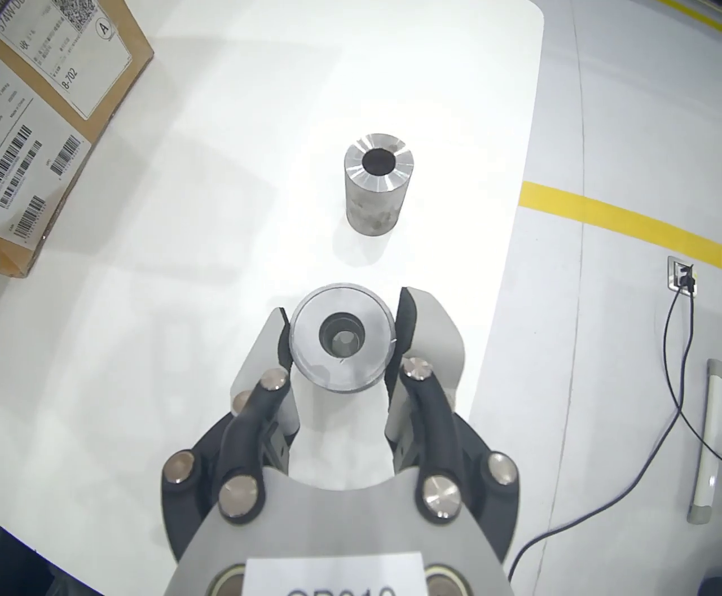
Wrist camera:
Find the silver flanged metal cylinder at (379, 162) in the camera frame (x right, y down, z forward) and report its coordinates in mm.
(18, -81, 157)
